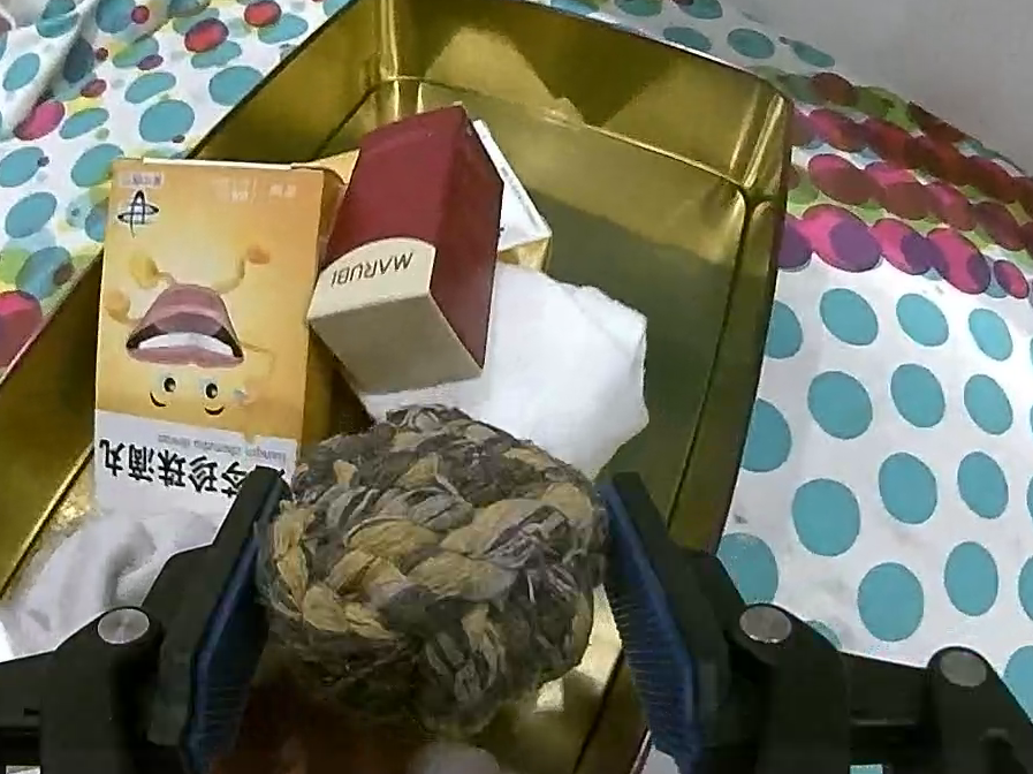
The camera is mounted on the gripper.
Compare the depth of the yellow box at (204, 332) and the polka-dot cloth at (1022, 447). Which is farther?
the polka-dot cloth

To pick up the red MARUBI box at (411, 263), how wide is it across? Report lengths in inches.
1.5 inches

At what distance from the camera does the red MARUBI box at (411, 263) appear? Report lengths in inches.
5.3 inches

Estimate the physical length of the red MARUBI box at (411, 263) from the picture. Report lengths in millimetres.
66 millimetres

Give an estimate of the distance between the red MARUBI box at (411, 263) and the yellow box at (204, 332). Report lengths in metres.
0.047 metres

